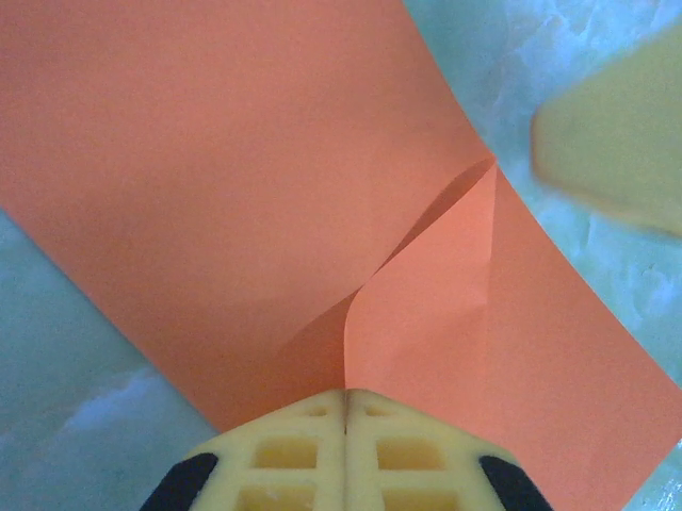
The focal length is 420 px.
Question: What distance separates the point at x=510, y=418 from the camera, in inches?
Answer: 4.8 inches

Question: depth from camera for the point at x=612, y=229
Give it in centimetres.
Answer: 14.8 centimetres

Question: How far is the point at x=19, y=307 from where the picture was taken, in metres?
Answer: 0.069 metres

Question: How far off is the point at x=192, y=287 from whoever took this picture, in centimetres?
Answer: 8.2 centimetres

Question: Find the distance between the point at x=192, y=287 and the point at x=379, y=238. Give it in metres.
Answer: 0.044 metres

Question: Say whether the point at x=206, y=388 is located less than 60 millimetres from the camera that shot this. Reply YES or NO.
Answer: NO

